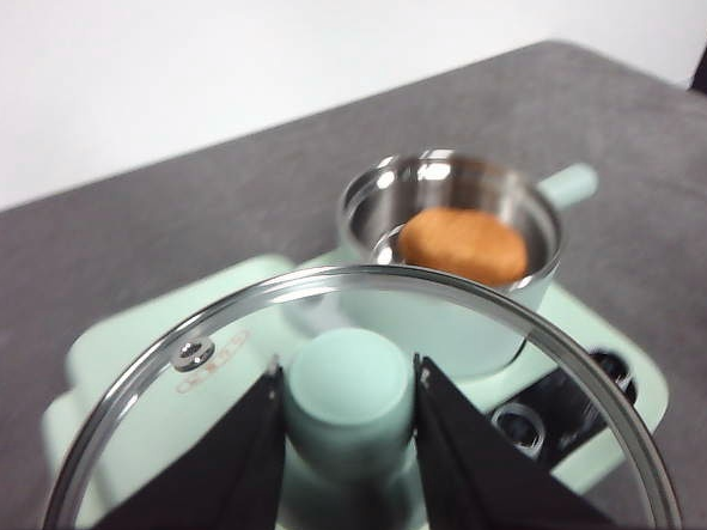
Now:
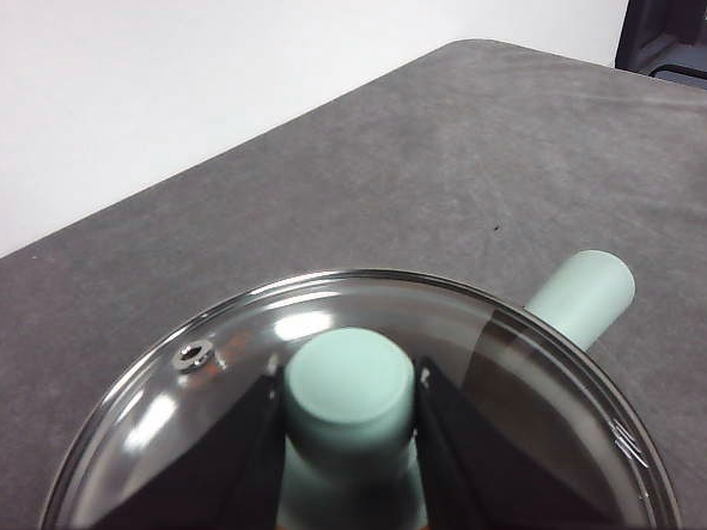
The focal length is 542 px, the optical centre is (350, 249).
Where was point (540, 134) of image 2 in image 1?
[591, 119]
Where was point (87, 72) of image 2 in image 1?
[295, 30]
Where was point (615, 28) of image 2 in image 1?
[695, 48]
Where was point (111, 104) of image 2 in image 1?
[303, 53]
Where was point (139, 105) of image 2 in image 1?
[318, 57]
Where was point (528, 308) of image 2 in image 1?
[538, 185]
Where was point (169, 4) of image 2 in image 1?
out of view
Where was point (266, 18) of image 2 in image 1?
[409, 7]
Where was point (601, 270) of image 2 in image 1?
[580, 175]
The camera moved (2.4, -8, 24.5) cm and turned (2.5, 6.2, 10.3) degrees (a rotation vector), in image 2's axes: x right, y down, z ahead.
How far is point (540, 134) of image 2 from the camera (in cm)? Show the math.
Same point in image 1: (591, 119)
Lens distortion: small
Without the rotation = (591, 119) rotated by (-2.5, -6.2, -10.3) degrees = (499, 114)
Shift in x = 499 - 540 = -41 px
Pixels from centre = 499 - 350 = 149 px
Depth = (focal length * move right - pixels from centre * move ahead) / shift = (542 * 2.4 - 149 * 24.5) / (-41) = (1300.8 - 3650.5) / (-41) = -2349.7 / (-41) = 57.3 cm
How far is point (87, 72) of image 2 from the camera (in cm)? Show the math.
Same point in image 1: (295, 30)
Lens distortion: small
Without the rotation = (295, 30) rotated by (-2.5, -6.2, -10.3) degrees = (200, 71)
Shift in x = 200 - 87 = 113 px
Pixels from centre = 200 - 350 = -150 px
Depth = (focal length * move right - pixels from centre * move ahead) / shift = (542 * 2.4 - (-150) * 24.5) / 113 = (1300.8 - (-3675)) / 113 = 4975.8 / 113 = 44.0 cm
